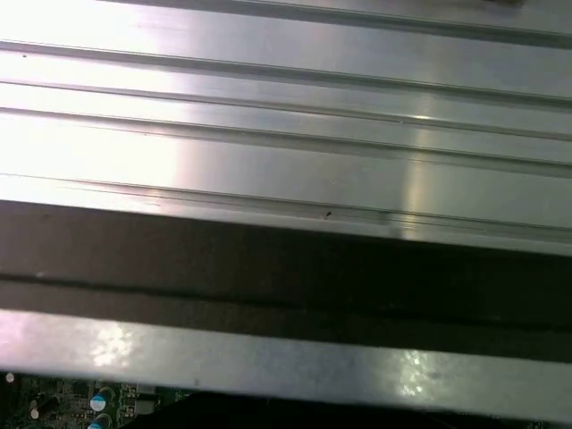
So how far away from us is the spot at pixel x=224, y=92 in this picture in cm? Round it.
The depth at the spot at pixel x=224, y=92 is 19 cm.

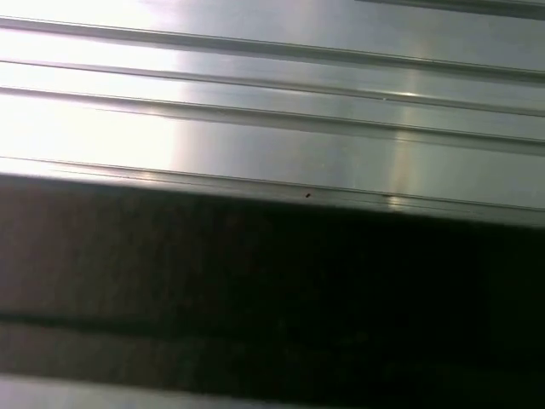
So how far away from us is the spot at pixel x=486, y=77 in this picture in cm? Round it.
The depth at the spot at pixel x=486, y=77 is 19 cm.

